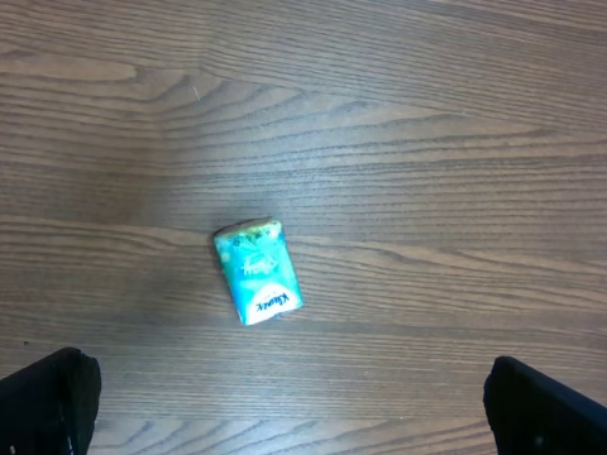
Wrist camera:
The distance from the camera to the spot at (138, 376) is 330 millimeters.
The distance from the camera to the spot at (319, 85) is 338 millimeters.
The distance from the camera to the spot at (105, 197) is 311 millimeters.
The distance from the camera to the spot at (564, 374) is 418 millimeters.
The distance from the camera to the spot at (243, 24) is 321 millimeters.
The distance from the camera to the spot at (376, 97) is 349 millimeters.
